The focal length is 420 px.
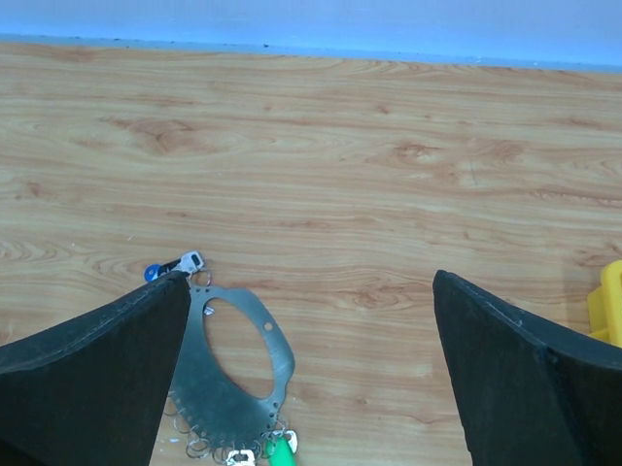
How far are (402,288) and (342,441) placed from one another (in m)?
0.16

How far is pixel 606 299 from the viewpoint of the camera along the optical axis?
371 mm

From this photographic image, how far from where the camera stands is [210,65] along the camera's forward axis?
1.888 feet

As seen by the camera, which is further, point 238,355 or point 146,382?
point 238,355

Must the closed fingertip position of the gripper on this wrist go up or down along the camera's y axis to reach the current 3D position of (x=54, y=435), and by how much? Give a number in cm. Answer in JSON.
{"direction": "down", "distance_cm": 1.9}

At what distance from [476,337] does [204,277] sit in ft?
1.22

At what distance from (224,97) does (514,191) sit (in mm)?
381

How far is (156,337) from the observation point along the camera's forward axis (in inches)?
4.71

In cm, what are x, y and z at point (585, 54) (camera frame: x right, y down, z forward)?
(37.7, -24.5, 56.4)

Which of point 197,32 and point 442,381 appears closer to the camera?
point 442,381

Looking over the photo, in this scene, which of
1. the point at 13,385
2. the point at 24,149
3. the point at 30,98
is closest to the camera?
the point at 13,385

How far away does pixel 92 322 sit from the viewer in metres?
0.10

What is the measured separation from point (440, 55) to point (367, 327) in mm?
395

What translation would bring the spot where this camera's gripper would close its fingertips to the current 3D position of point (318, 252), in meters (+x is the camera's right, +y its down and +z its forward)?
(0.014, 0.004, 0.306)

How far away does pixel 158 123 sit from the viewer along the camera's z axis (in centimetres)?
53.4

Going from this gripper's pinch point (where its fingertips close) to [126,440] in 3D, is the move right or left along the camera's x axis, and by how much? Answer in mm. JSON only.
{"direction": "left", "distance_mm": 39}

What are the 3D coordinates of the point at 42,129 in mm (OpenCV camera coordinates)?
(-347, -134, 534)

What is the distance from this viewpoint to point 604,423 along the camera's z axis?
0.06 meters

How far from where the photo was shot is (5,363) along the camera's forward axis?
0.234ft

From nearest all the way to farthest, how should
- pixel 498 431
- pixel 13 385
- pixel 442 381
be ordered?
pixel 13 385
pixel 498 431
pixel 442 381

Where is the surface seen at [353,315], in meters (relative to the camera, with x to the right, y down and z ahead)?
(0.043, 0.084, 0.426)

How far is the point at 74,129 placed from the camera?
1.747ft

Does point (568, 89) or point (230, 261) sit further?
point (568, 89)

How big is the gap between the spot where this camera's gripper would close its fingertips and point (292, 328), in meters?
0.28

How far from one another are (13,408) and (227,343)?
36.4cm

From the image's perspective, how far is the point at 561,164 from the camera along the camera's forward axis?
1.634ft

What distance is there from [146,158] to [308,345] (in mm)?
301
